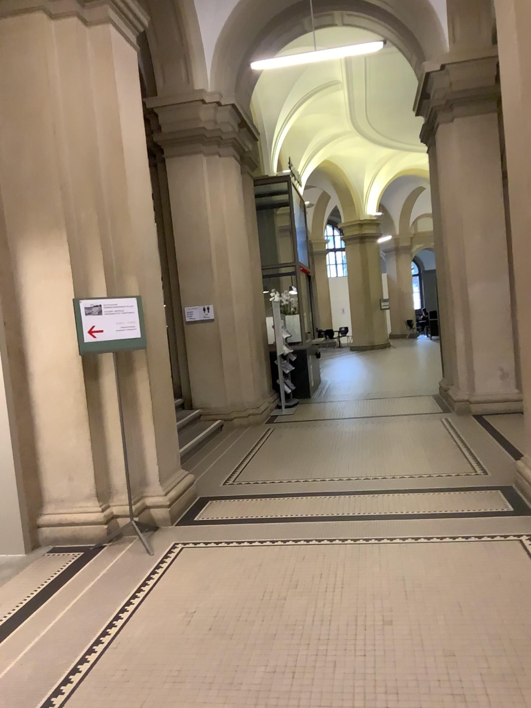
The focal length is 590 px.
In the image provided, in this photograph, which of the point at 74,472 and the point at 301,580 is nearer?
the point at 301,580

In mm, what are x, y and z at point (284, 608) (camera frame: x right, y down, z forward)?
(97, 1355, 3107)

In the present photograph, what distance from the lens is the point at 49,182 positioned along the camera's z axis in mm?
4352

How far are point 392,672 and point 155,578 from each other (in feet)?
5.40

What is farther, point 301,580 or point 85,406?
point 85,406

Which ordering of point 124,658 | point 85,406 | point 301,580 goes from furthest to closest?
point 85,406 → point 301,580 → point 124,658

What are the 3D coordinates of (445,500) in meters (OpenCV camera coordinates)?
(1.36, 1.13, 4.48)

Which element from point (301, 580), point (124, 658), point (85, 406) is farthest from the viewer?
point (85, 406)

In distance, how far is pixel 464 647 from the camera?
262 cm

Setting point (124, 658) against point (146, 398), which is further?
point (146, 398)

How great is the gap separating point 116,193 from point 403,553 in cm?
339

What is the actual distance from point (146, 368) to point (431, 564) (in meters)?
2.53

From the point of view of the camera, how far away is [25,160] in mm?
4379

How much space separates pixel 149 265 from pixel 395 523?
2.77m

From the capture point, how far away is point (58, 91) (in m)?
4.36

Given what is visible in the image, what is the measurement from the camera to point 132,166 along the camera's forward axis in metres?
4.83

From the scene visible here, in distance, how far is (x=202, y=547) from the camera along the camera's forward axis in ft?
13.2

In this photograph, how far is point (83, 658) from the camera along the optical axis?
283 cm

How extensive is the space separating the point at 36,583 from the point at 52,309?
190 cm

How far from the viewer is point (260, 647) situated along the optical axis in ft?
9.11

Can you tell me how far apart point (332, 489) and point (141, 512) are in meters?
1.56

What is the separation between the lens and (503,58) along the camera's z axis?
13.6ft

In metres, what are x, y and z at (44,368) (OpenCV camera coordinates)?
(-1.66, 0.12, 4.39)
